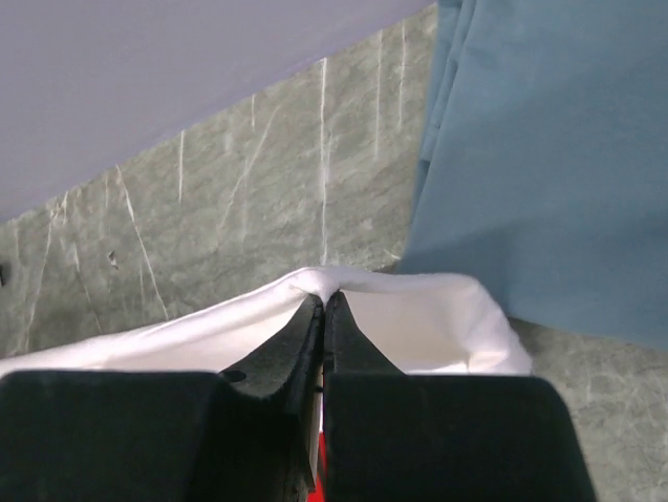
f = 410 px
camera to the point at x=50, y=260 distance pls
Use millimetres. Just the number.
467

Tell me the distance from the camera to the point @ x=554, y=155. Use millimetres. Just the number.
223

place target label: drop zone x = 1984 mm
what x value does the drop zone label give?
1984 mm

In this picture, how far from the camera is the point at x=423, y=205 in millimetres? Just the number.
259

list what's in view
A dark two-jaw gripper, white fabric, blue fabric, a flat lavender-grey area, a bit of red and a streaked grey surface.

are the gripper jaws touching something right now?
yes, white fabric

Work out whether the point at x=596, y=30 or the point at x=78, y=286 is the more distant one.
point at x=78, y=286

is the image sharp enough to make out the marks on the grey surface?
Yes, the pale streaks on the grey surface show up clearly enough.

